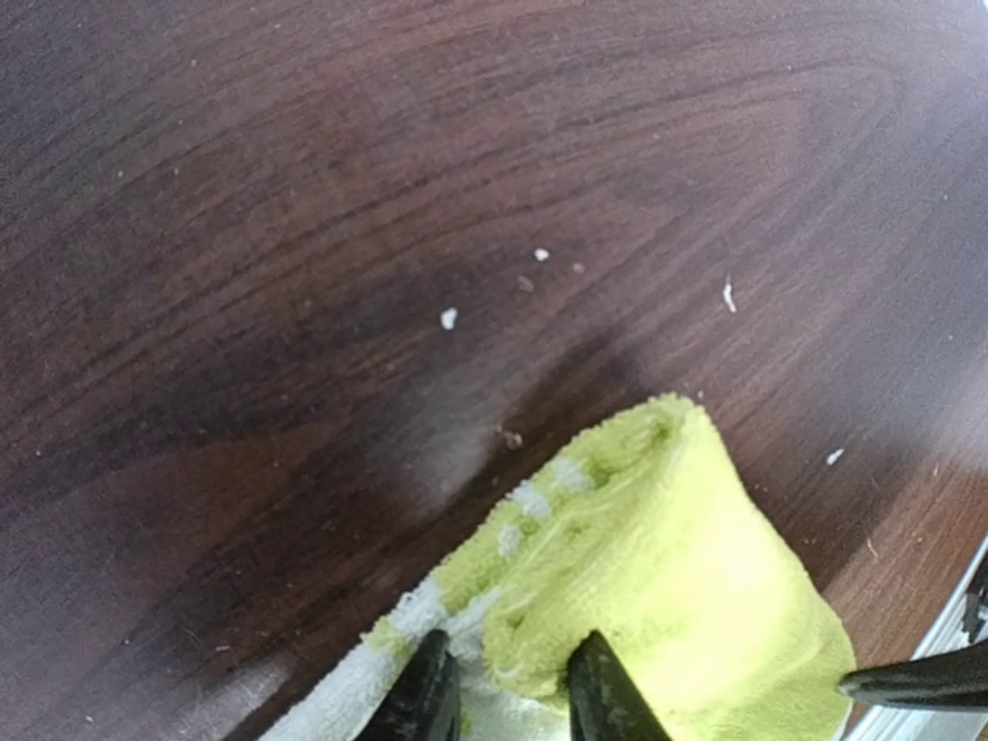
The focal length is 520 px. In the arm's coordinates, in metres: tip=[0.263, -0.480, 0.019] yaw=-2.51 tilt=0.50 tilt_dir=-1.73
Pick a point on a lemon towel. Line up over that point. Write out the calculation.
Lemon towel: pixel (636, 539)
Spot straight below the gripper: (512, 655)
Gap right in the picture ≈ 0.015 m
Gap up in the picture ≈ 0.029 m
Picture right, in the arm's axes = (cos(yaw), sin(yaw)) = (cos(-2.51), sin(-2.51)) = (-0.807, -0.590)
Picture up, in the arm's axes = (-sin(yaw), cos(yaw)) = (0.590, -0.807)
Move = gap right · picture right + gap up · picture up = 0.015 · (-0.807, -0.590) + 0.029 · (0.590, -0.807) = (0.005, -0.032) m
Goal = tip + move = (0.263, -0.480) + (0.005, -0.032) = (0.268, -0.512) m
Length of the move = √(0.005² + (-0.032)²) = 0.032 m
Lined up already (within 0.02 m)? 0.032 ≥ 0.02, so no
